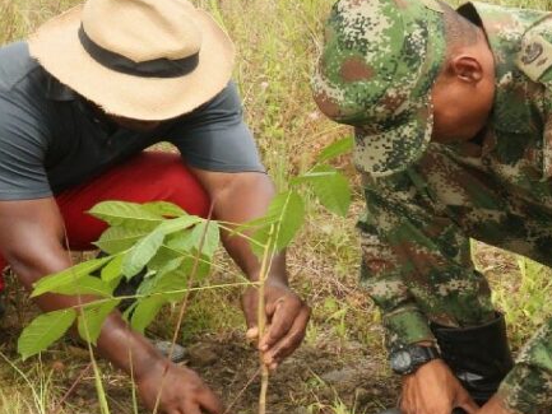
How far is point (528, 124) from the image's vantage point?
7.19 ft

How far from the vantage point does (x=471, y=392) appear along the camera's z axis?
274 cm

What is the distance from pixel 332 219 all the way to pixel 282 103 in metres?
0.65

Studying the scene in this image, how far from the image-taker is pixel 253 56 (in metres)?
4.38

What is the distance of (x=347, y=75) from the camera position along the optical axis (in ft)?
6.48

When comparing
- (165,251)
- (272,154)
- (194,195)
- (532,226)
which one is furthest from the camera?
(272,154)

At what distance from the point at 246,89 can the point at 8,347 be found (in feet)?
5.14

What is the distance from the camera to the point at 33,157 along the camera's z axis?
8.82ft

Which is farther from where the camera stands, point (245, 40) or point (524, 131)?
point (245, 40)

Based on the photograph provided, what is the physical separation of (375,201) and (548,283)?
97cm

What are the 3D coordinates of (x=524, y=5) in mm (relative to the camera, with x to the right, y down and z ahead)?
(1122, -910, 4740)

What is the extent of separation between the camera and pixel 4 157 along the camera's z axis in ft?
8.69

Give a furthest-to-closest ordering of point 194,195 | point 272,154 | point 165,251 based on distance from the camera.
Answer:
point 272,154
point 194,195
point 165,251

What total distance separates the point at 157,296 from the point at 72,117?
2.86ft

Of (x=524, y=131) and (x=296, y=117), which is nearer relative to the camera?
(x=524, y=131)

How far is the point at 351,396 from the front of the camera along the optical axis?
2769 millimetres

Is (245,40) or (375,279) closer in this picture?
(375,279)

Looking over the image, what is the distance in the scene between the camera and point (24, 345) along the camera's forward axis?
2.05m

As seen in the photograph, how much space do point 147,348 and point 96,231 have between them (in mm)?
722

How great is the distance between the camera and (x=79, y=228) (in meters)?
3.09

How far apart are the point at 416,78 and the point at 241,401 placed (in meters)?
1.17

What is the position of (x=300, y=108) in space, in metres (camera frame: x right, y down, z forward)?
(0.10, -0.39, 4.20)

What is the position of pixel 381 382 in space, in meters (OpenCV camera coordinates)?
(0.29, 0.48, 2.85)
